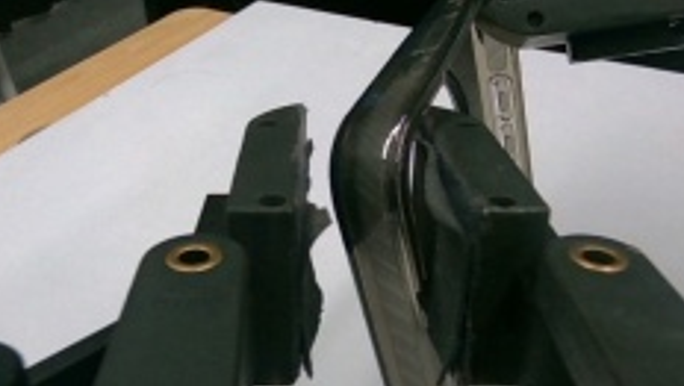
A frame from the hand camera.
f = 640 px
If I'm looking through this camera, how far away is pixel [605, 16] in centimeters? About 12.8 cm.
Next, the distance between pixel [293, 157] and pixel [605, 16]. Measure in centimeters. About 7.3 cm.
camera to pixel [670, 36] distance pls
Measure in centimeters. About 13.0 cm.
Can you tell if pixel [455, 316] is more than 4.5 cm away from the camera? Reply YES or NO. YES.
camera distance: pixel [487, 137] less than pixel [113, 134]? Reply YES or NO. YES.
Compute the depth of pixel [484, 331] in camera coordinates. Measure in centimeters. About 8.6 cm.
